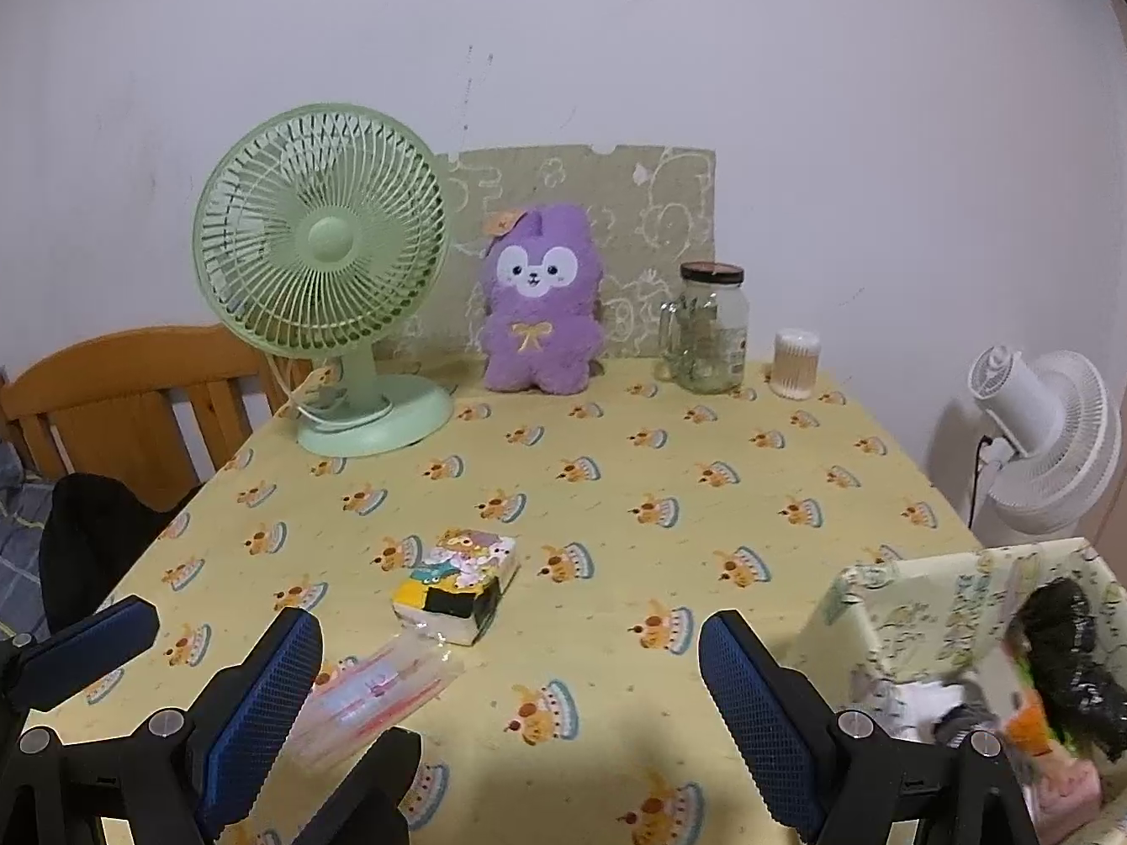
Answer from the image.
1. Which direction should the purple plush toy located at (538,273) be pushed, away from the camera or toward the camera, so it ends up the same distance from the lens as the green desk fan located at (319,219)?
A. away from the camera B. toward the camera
B. toward the camera
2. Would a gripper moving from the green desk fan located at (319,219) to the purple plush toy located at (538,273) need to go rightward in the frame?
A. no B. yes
B. yes
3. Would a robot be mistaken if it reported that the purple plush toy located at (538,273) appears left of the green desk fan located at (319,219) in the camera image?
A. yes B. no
A. yes
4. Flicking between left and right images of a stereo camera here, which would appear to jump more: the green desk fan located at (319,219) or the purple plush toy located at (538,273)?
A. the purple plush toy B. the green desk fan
B. the green desk fan
